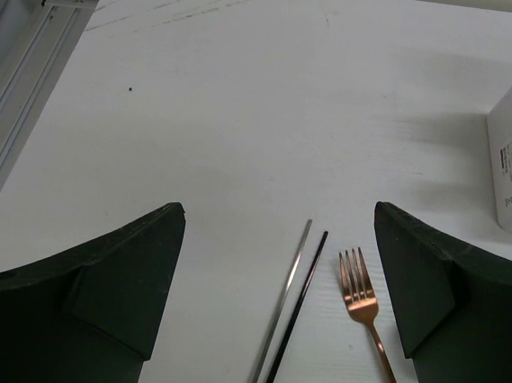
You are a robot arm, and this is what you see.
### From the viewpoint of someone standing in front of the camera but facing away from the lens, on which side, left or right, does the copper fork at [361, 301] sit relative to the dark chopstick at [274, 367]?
right

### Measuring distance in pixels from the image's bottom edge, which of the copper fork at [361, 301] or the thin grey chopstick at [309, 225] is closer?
the copper fork

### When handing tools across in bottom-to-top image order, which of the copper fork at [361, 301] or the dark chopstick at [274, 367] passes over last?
the copper fork

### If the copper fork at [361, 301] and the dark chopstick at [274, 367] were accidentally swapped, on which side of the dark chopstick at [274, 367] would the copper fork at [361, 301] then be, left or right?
left

